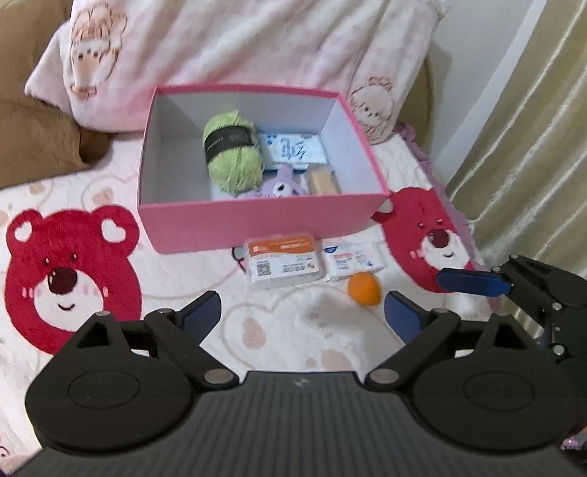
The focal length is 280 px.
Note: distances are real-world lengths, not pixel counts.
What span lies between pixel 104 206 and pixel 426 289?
47.5 centimetres

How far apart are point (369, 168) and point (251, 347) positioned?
0.844ft

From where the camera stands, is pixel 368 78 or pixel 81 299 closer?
pixel 81 299

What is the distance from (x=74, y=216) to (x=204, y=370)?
0.379 meters

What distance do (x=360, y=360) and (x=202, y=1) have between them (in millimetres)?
505

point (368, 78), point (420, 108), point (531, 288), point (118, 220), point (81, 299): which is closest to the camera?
point (531, 288)

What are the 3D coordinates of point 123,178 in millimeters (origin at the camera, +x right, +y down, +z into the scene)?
(-250, -87, 355)

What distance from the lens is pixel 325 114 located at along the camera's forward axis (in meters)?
0.427

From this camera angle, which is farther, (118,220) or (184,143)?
(184,143)

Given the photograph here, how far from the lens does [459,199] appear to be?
27.69 inches

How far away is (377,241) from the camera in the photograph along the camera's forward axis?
1.316ft

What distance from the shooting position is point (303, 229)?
0.341 metres

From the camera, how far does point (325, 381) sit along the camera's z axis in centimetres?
6.1

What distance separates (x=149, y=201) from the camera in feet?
0.979

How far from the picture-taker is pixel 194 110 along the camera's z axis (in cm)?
36.3

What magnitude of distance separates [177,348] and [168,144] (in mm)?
406

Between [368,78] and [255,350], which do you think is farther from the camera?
[368,78]

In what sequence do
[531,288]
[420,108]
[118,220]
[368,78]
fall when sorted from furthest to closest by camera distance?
[420,108] > [368,78] > [118,220] > [531,288]

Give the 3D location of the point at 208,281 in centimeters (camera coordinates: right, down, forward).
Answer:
(-10.1, 5.0, 32.3)

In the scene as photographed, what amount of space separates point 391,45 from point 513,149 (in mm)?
441

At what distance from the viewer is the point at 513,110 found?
488mm

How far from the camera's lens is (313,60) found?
37.2 centimetres

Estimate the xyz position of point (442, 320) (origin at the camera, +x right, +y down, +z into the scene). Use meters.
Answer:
(0.051, 0.029, 0.085)
